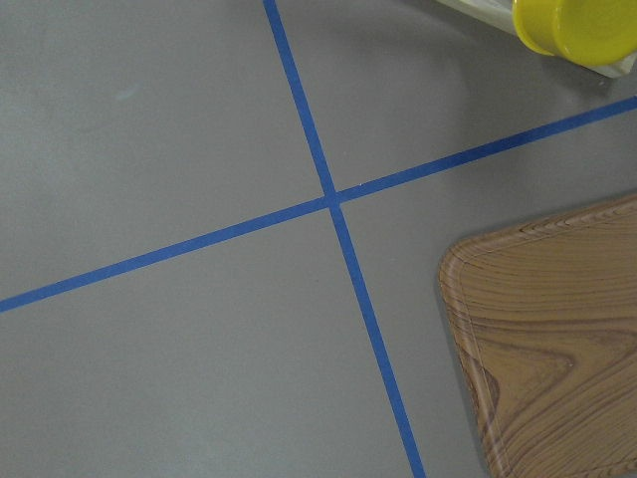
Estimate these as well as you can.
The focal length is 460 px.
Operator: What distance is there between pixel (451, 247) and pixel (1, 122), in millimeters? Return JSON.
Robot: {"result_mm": 403}
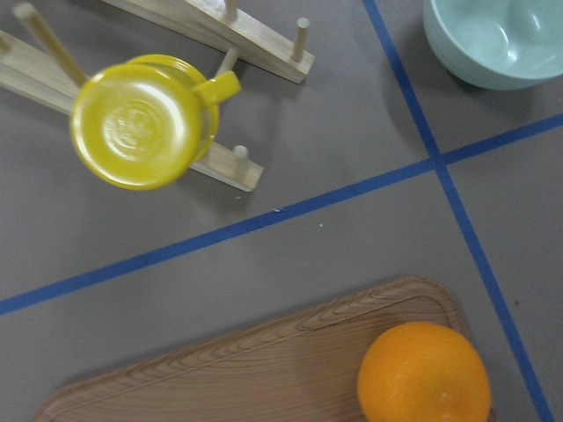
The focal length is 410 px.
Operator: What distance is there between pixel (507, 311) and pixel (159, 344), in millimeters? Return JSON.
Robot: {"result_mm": 255}
